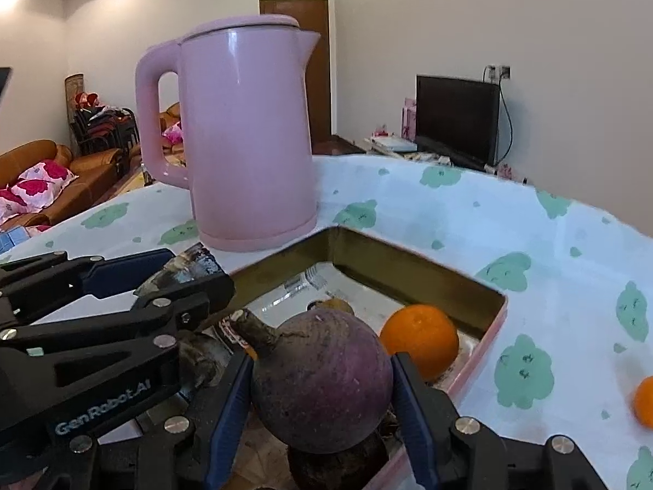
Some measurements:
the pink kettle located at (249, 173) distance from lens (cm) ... 29.7
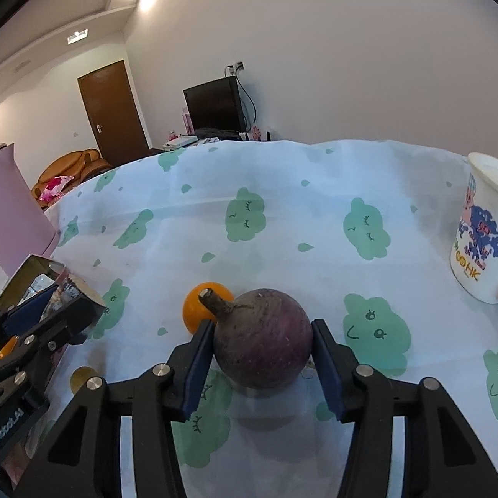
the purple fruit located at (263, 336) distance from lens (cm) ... 9.2
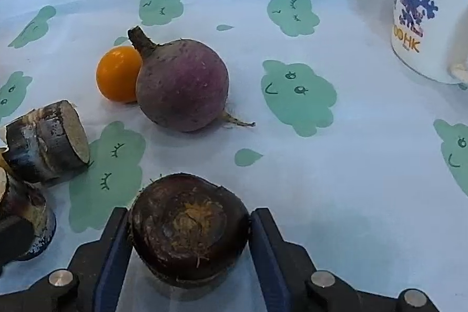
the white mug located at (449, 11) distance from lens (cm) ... 14.0
